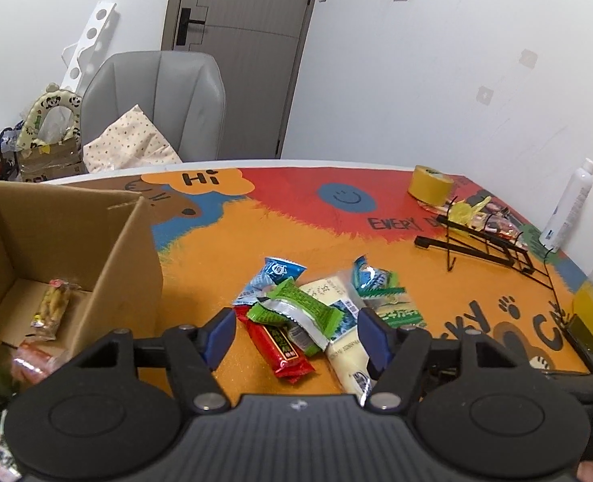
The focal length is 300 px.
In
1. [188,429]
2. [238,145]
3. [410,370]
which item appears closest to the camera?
[188,429]

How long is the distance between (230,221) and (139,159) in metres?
0.629

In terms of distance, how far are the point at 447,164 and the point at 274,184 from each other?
0.724m

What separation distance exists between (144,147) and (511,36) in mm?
1169

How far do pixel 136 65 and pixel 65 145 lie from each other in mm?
780

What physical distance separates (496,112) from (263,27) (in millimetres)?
1467

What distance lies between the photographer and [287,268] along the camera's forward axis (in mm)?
247

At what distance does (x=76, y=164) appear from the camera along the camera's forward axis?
1234mm

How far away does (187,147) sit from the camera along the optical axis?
87.4cm

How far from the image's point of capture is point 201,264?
10.95 inches

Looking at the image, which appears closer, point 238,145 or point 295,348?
point 295,348

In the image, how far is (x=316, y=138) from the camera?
5.411 ft

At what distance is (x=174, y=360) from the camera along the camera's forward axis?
0.248 feet

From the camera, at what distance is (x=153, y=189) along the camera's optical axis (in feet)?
1.212

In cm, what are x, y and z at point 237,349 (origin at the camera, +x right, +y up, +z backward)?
(-4.4, -8.1, -21.2)

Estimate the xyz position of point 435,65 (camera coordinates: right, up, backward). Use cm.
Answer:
(49.3, 62.5, -85.1)

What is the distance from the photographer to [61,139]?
1.145 metres

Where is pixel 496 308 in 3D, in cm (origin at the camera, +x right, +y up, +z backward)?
(25.1, -8.5, -30.9)

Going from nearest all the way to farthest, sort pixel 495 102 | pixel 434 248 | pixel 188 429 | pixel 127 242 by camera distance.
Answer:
pixel 188 429 < pixel 127 242 < pixel 434 248 < pixel 495 102

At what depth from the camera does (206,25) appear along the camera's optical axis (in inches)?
53.53

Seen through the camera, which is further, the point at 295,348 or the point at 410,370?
the point at 295,348

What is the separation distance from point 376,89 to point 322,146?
1.666 ft

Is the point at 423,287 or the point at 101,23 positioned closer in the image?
the point at 423,287
